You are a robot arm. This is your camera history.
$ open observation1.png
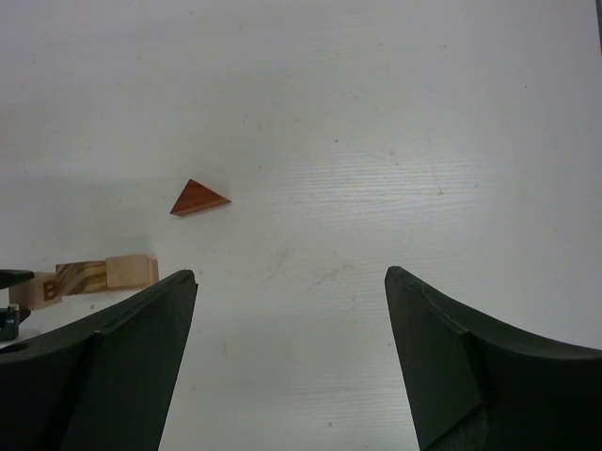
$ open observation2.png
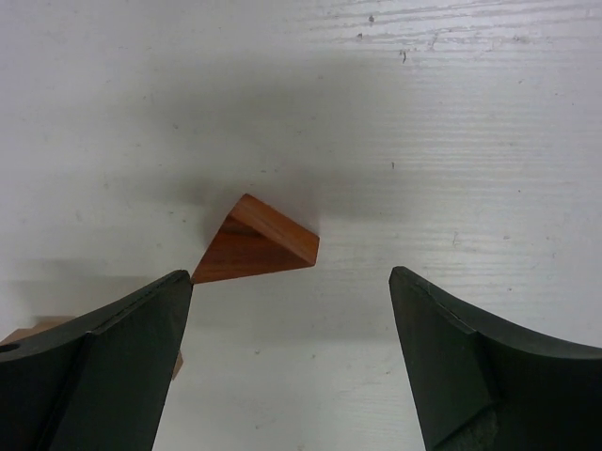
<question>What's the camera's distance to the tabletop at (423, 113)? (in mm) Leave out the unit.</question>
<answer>153</answer>
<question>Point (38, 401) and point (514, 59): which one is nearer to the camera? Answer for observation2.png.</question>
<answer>point (38, 401)</answer>
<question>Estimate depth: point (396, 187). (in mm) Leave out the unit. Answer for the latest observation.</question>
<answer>167</answer>
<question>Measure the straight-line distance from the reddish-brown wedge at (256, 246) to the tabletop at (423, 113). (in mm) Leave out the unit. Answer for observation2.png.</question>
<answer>88</answer>
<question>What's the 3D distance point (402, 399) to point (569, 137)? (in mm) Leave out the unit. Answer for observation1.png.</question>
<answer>326</answer>
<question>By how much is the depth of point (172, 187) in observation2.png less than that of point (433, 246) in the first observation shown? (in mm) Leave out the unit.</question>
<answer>209</answer>
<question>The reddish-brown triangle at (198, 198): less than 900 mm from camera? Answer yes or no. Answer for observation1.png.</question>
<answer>Yes</answer>
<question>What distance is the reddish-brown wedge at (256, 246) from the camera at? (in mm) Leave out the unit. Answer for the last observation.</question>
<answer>154</answer>
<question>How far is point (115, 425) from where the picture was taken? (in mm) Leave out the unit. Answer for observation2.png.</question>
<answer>90</answer>
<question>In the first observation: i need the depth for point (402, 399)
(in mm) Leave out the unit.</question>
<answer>381</answer>
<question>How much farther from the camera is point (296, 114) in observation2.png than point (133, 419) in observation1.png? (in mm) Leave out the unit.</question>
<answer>64</answer>
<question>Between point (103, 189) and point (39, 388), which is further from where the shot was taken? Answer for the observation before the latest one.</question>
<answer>point (103, 189)</answer>
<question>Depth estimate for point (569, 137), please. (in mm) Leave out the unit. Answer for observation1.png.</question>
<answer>386</answer>
